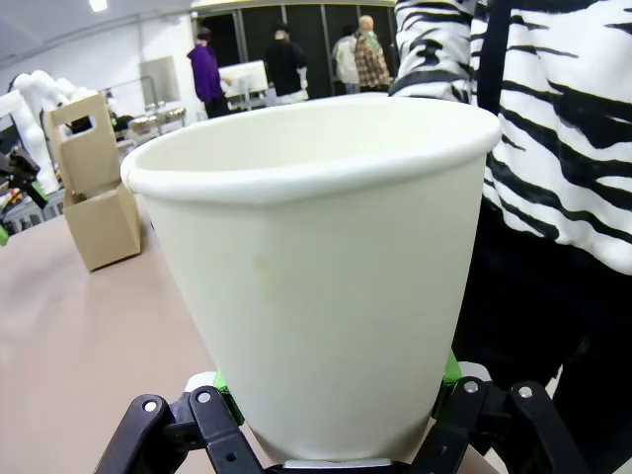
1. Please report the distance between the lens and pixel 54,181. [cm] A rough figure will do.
174
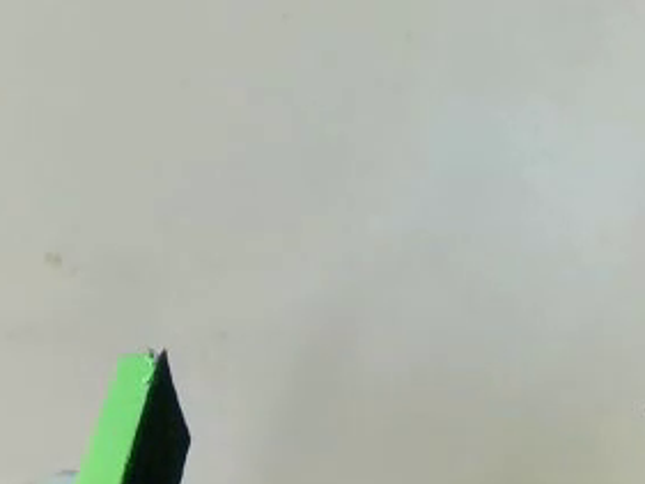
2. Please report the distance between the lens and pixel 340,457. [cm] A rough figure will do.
37
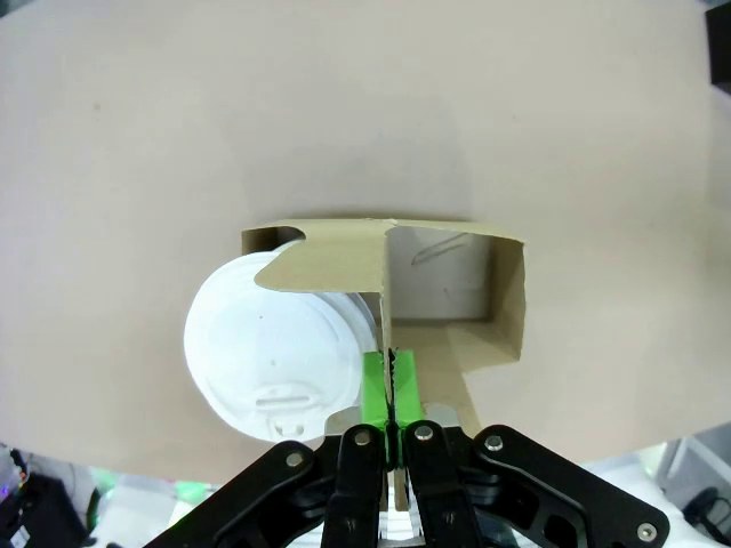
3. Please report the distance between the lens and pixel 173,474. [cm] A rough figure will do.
42
